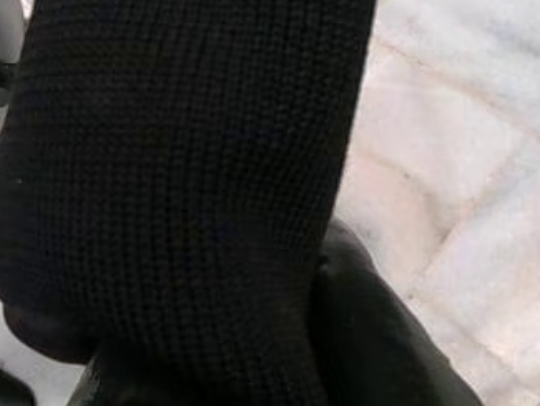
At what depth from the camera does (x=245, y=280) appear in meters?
0.062

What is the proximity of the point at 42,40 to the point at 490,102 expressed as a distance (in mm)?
912

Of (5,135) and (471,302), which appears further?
(471,302)

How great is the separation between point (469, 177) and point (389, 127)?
0.387 feet

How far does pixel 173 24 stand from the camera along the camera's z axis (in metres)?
0.063

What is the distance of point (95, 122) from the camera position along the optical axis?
2.41 inches

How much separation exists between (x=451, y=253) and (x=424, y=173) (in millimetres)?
104

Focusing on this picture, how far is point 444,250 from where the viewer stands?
0.862 metres

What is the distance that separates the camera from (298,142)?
64 mm

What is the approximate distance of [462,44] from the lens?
929mm

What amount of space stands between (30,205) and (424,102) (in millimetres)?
874

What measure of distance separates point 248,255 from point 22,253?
2.2 cm

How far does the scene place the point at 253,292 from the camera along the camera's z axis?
0.062 m

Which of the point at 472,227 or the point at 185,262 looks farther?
the point at 472,227

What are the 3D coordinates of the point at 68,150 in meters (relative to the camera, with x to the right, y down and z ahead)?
(-0.019, -0.005, 0.062)

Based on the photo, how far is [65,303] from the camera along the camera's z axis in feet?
0.202

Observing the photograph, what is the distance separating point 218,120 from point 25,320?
28 mm

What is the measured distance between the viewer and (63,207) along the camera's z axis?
61 mm

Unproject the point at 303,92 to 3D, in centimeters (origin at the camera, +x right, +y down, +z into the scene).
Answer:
(0.3, -1.0, 6.4)

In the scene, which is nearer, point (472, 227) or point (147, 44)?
point (147, 44)

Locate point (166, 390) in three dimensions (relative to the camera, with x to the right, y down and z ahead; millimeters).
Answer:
(-9, 16, 58)
